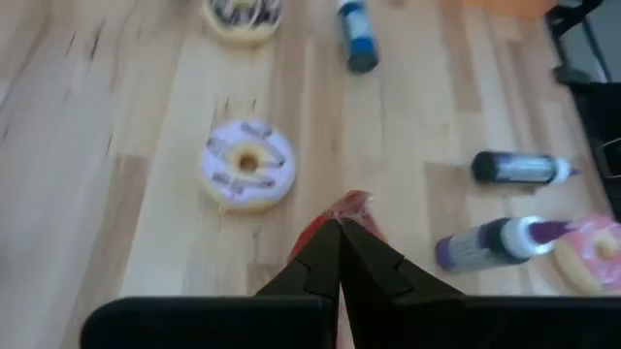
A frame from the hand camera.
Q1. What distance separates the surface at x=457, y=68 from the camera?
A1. The depth is 398 millimeters.

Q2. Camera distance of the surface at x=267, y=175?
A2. Depth: 262 millimeters.

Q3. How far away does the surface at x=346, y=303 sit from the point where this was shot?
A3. 93 millimeters from the camera.

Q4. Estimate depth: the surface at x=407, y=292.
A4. The depth is 59 millimeters.

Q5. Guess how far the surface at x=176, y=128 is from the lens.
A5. It's roughly 293 millimeters from the lens.

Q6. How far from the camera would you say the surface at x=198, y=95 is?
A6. It's roughly 311 millimeters from the lens.

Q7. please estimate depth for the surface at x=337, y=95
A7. Roughly 344 millimeters from the viewpoint.

